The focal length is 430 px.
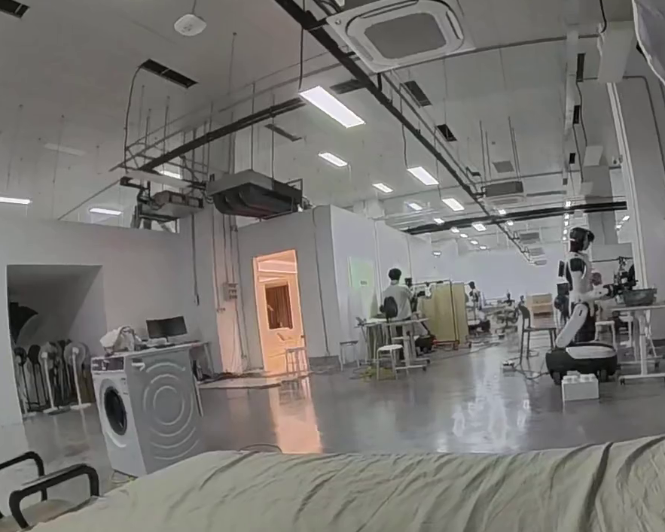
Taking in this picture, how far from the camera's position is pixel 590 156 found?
252.97 inches

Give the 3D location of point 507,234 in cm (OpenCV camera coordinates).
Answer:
(304.8, -61.8, 711.2)

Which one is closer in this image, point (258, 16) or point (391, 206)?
point (258, 16)

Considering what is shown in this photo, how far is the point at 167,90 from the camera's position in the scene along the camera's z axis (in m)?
7.184

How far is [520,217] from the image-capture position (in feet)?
23.150

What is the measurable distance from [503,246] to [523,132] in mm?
2532

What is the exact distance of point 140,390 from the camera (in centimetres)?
263.1

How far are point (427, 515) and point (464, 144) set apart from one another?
839.8 centimetres

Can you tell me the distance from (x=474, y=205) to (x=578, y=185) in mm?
1964

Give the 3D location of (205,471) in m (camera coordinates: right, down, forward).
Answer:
(-0.447, 0.629, 1.265)

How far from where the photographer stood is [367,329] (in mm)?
7463

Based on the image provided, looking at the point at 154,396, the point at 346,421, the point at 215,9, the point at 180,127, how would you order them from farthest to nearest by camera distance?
the point at 180,127 > the point at 215,9 > the point at 346,421 > the point at 154,396

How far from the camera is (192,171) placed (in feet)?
25.635

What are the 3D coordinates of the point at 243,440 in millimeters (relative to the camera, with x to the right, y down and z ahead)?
(-859, 1494, 3610)

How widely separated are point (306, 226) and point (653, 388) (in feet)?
21.188

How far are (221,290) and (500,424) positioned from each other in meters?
6.380

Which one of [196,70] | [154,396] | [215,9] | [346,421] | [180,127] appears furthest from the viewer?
[180,127]

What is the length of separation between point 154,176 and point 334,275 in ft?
12.161

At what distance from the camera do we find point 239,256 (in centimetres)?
872.6

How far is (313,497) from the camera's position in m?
0.945

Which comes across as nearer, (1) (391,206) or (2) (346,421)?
(2) (346,421)

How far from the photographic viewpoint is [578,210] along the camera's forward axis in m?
6.534

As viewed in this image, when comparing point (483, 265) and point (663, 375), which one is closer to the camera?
point (663, 375)
